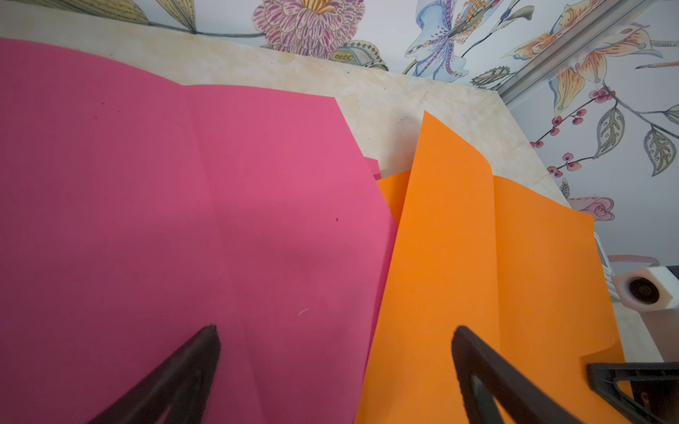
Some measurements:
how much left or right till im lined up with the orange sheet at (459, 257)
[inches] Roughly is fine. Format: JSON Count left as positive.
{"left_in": -3}
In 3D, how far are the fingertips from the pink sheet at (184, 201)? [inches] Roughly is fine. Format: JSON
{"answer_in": 4}
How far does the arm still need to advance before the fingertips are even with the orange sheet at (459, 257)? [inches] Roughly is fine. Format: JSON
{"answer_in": 3}
